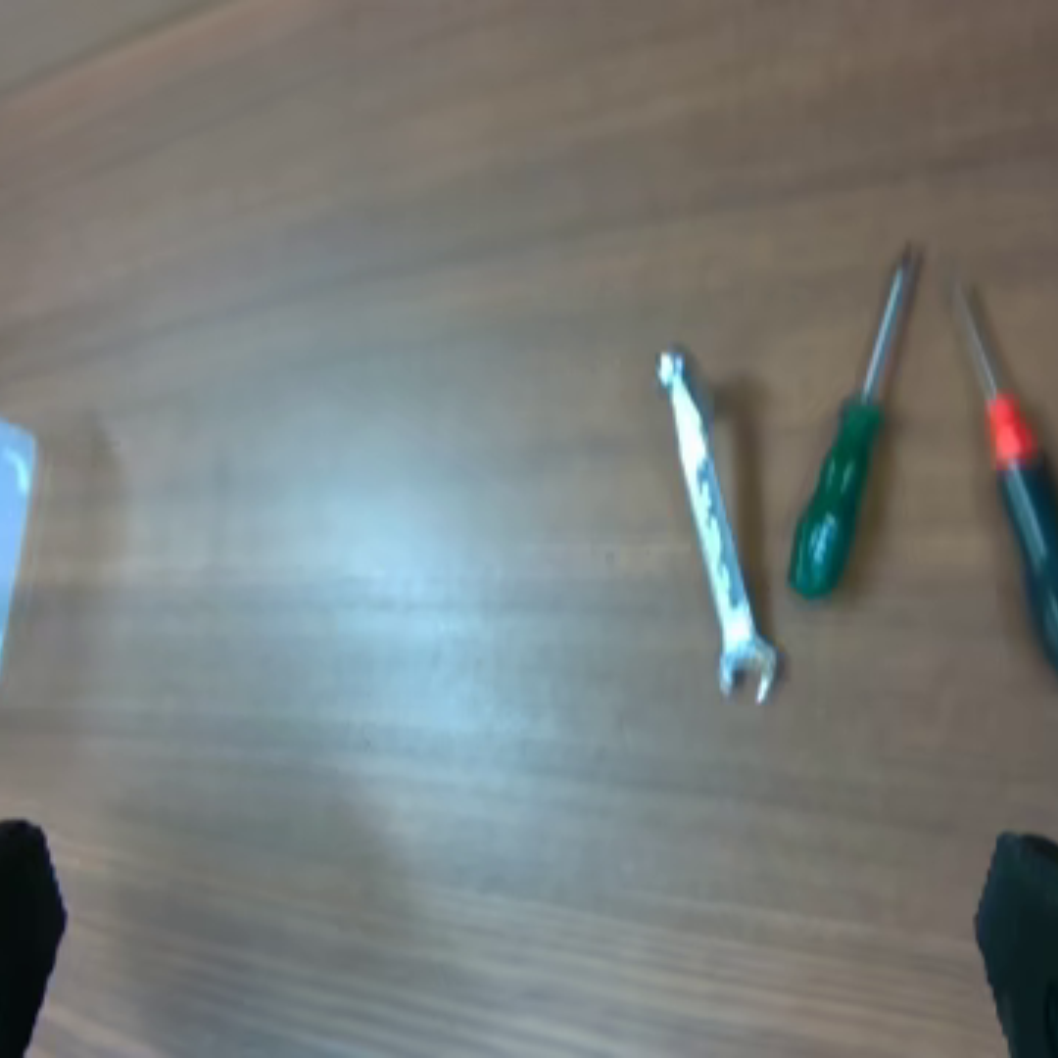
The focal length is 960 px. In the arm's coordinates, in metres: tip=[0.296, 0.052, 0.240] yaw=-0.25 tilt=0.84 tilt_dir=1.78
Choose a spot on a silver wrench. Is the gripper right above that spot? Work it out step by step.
Silver wrench: pixel (750, 656)
Where the gripper would land: (863, 837)
Error right in the image ~ -0.032 m
Error up in the image ~ 0.061 m
Image right, in the arm's axes = (cos(yaw), sin(yaw)) = (cos(-0.25), sin(-0.25)) = (0.969, -0.247)
Image up, in the arm's axes = (-sin(yaw), cos(yaw)) = (0.247, 0.969)
Move = error right * image right + error up * image up = -0.032 * (0.969, -0.247) + 0.061 * (0.247, 0.969) = (-0.016, 0.067) m
Target = tip + move = (0.296, 0.052) + (-0.016, 0.067) = (0.280, 0.119) m
Distance to move = sqrt((-0.016)**2 + 0.067**2) = 0.069 m
Lined up (within 0.02 m)? 0.069 >= 0.02, so no
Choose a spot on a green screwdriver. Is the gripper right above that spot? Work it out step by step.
Green screwdriver: pixel (830, 518)
Where the gripper would land: (863, 837)
Error right in the image ~ 0.001 m
Error up in the image ~ 0.104 m
Image right, in the arm's axes = (cos(yaw), sin(yaw)) = (cos(-0.25), sin(-0.25)) = (0.969, -0.247)
Image up, in the arm's axes = (-sin(yaw), cos(yaw)) = (0.247, 0.969)
Move = error right * image right + error up * image up = 0.001 * (0.969, -0.247) + 0.104 * (0.247, 0.969) = (0.027, 0.101) m
Target = tip + move = (0.296, 0.052) + (0.027, 0.101) = (0.323, 0.153) m
Distance to move = sqrt(0.027**2 + 0.101**2) = 0.105 m
Lined up (within 0.02 m)? 0.105 >= 0.02, so no
